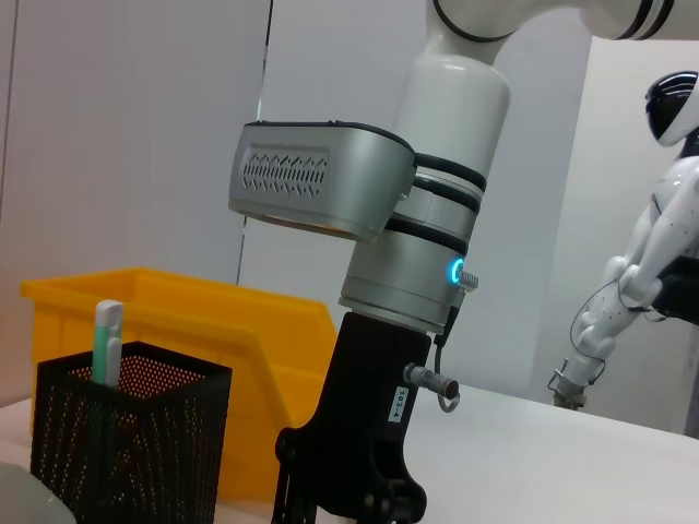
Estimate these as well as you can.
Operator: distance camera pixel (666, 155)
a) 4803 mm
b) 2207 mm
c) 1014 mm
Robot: b
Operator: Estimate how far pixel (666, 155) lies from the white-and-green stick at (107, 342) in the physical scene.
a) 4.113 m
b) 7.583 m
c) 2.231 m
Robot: c
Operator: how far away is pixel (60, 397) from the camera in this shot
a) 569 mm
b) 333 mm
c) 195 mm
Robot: b
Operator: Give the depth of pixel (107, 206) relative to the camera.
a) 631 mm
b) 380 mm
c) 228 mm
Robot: a
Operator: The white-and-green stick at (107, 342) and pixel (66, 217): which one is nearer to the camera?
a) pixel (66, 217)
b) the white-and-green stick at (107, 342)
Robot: b
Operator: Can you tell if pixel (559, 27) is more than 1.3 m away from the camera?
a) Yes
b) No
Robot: b
